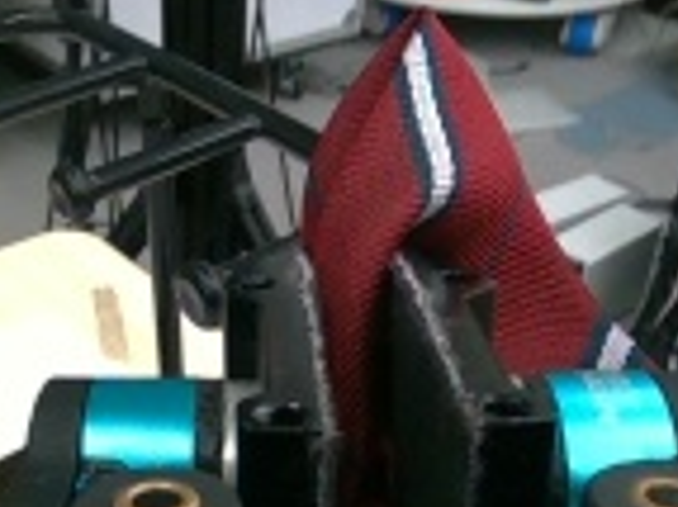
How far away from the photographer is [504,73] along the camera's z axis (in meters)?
2.62

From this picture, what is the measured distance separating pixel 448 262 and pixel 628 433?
0.096ft

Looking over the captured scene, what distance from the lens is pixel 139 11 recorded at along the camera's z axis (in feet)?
6.00

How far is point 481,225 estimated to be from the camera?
4.15 inches

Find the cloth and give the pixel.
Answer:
(410, 182)

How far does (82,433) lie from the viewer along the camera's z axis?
81 mm

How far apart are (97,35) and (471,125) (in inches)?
6.99

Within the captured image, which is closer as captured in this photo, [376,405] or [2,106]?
[376,405]

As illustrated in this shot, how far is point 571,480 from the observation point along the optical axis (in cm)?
7.8

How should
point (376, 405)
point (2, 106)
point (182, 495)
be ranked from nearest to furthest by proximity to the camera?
point (182, 495), point (376, 405), point (2, 106)

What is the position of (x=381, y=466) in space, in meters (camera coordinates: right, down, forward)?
(0.004, 0.021, 0.100)

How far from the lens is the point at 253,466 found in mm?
78

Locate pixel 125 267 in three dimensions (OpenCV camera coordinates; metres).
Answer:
(-0.116, 0.008, 0.551)

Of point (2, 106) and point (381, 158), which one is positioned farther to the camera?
point (2, 106)

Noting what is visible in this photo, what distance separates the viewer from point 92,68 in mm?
246

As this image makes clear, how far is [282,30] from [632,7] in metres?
1.27

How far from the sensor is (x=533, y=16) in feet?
8.83
